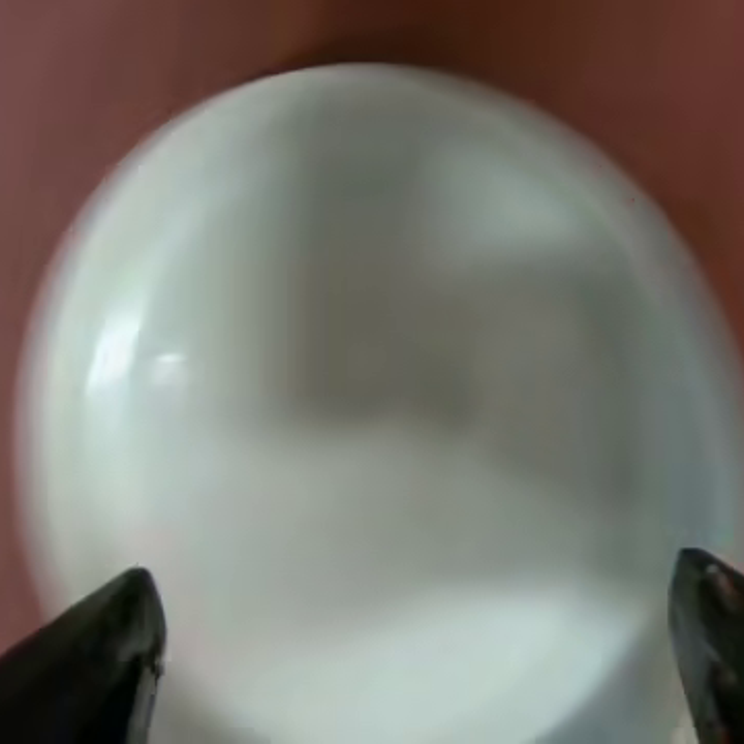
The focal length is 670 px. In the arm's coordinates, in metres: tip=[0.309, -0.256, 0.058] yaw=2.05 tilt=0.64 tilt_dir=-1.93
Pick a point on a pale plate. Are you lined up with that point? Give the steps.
Pale plate: pixel (385, 393)
Where the gripper would land if lowered vertically: (523, 532)
Offset right in the image ≈ -0.035 m
Offset up in the image ≈ 0.032 m
Image right, in the arm's axes = (cos(yaw), sin(yaw)) = (cos(2.05), sin(2.05)) = (-0.461, 0.887)
Image up, in the arm's axes = (-sin(yaw), cos(yaw)) = (-0.887, -0.461)
Move = offset right · image right + offset up · image up = -0.035 · (-0.461, 0.887) + 0.032 · (-0.887, -0.461) = (-0.012, -0.046) m
Goal = tip + move = (0.309, -0.256) + (-0.012, -0.046) = (0.297, -0.302) m
Length of the move = √((-0.012)² + (-0.046)²) = 0.048 m
Lined up (within 0.02 m)? 0.048 ≥ 0.02, so no
